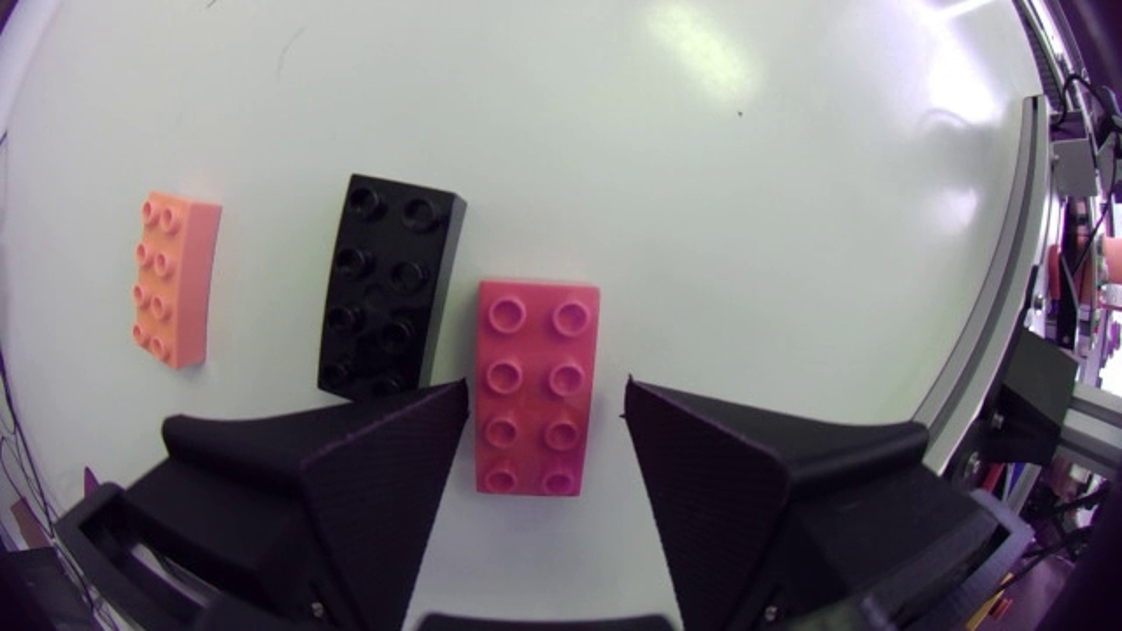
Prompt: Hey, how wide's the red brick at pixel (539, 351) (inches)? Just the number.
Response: 1.4

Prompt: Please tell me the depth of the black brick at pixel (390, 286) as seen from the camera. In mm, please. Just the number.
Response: 97

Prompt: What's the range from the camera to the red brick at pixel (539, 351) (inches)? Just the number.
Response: 4.5

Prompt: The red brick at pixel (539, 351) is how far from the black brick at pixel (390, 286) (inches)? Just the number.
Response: 1.8

